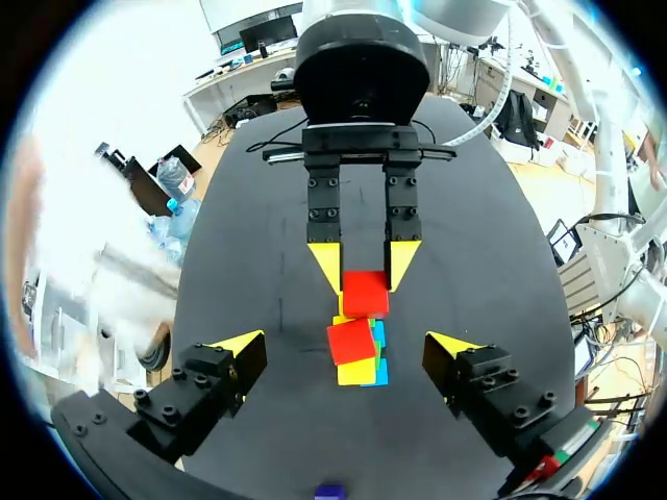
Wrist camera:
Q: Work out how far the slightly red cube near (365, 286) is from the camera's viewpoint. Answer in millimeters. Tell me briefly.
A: The distance between the lens and the slightly red cube near (365, 286) is 153mm.
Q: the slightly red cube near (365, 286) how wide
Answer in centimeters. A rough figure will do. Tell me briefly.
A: The width across the slightly red cube near (365, 286) works out to 3cm.
